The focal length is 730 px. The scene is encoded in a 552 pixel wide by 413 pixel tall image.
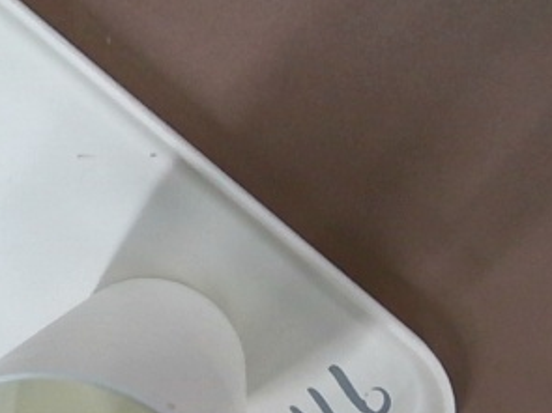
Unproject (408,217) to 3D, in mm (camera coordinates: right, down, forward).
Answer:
(39, 3, 213)

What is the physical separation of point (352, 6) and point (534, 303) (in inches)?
4.04

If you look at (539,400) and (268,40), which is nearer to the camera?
(268,40)

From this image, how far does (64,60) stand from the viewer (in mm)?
206

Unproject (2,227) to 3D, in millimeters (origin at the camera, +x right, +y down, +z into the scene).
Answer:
(-85, 6, 222)

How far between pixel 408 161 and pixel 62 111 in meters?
0.10

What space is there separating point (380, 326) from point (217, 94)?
0.08 meters

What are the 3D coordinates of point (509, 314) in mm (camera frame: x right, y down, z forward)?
(71, 33, 219)

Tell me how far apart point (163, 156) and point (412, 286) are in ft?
0.28

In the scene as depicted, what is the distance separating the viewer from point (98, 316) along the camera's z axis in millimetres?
177

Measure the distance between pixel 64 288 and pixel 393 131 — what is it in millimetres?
112

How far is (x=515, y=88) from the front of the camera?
20.1 centimetres

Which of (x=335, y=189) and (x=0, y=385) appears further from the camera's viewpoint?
(x=335, y=189)

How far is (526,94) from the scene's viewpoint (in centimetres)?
20.2

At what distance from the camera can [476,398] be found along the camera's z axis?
8.92 inches

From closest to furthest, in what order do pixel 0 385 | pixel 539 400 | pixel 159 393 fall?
pixel 159 393 → pixel 0 385 → pixel 539 400

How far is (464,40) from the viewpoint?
0.654 ft

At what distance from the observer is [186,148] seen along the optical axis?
0.21m

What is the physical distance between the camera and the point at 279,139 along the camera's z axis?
21.1 centimetres

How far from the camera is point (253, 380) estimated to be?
22.9cm

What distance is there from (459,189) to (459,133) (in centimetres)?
1.6

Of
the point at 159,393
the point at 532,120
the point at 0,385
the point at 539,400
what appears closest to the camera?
the point at 159,393
